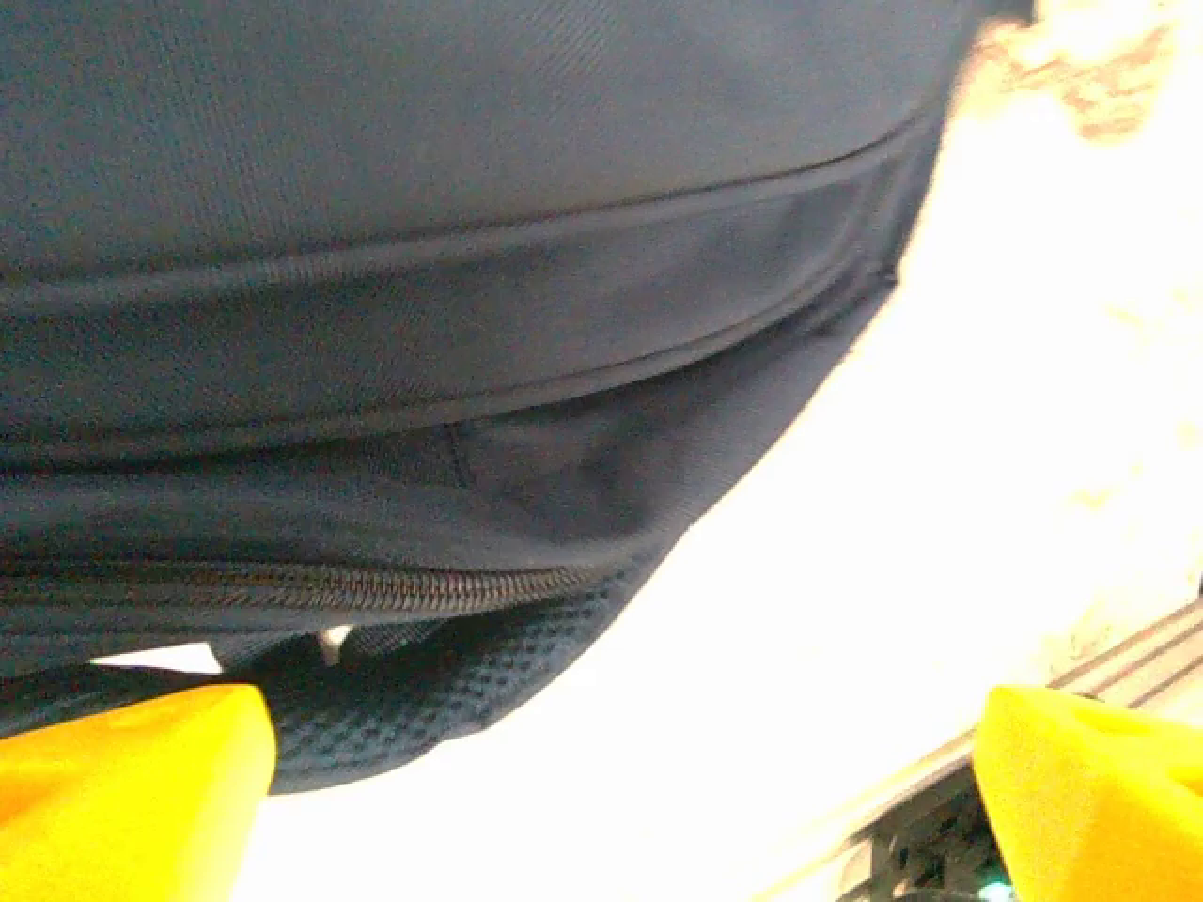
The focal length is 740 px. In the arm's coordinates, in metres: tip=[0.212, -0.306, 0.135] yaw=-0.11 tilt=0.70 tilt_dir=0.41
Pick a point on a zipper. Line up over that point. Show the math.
Zipper: at (51, 583)
Spot straight below the gripper: (460, 621)
Error right in the image ≈ -0.058 m
Error up in the image ≈ 0.015 m
Image right, in the arm's axes = (cos(yaw), sin(yaw)) = (cos(-0.11), sin(-0.11)) = (0.994, -0.110)
Image up, in the arm's axes = (-sin(yaw), cos(yaw)) = (0.110, 0.994)
Move = error right × image right + error up × image up = -0.058 × (0.994, -0.110) + 0.015 × (0.110, 0.994) = (-0.056, 0.021) m
Target = tip + move = (0.212, -0.306) + (-0.056, 0.021) = (0.156, -0.285) m
Length of the move = √((-0.056)² + 0.021²) = 0.060 m
Lined up to begin with (within 0.02 m)? 0.060 ≥ 0.02, so no
